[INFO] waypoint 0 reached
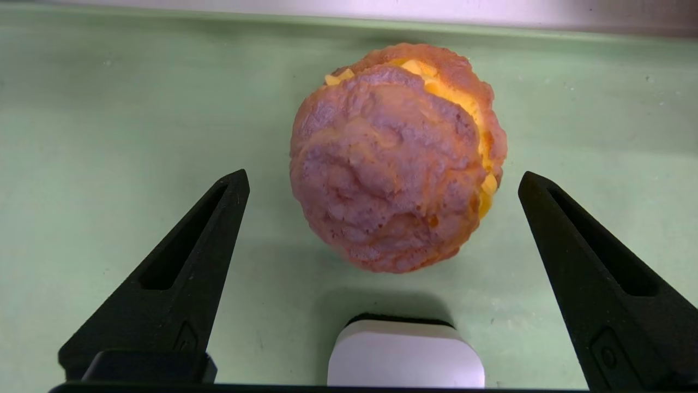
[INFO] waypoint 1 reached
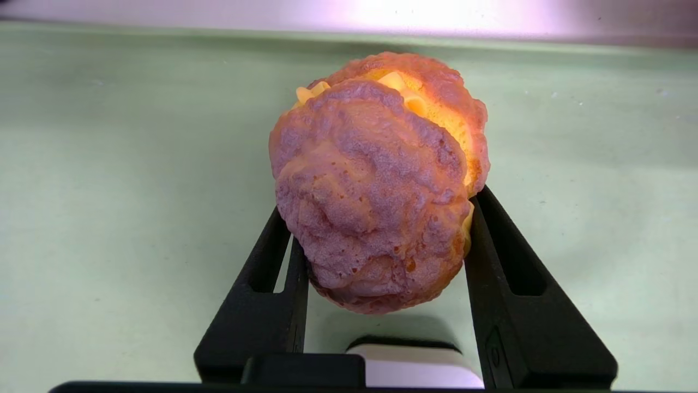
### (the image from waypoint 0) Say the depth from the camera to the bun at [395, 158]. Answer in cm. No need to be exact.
9 centimeters

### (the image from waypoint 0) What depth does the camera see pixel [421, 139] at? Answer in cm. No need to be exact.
9 centimeters

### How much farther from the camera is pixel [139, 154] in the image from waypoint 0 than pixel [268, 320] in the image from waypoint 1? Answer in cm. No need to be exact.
8 centimeters

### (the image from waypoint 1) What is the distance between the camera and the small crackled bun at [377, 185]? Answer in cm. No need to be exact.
9 centimeters

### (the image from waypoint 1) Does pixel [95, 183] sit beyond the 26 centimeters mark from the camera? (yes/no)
No

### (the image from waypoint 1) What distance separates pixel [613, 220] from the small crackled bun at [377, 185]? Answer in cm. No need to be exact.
11 centimeters

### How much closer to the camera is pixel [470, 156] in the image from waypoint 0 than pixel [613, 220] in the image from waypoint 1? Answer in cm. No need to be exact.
5 centimeters

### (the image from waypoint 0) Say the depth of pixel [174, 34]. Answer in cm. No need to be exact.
15 centimeters

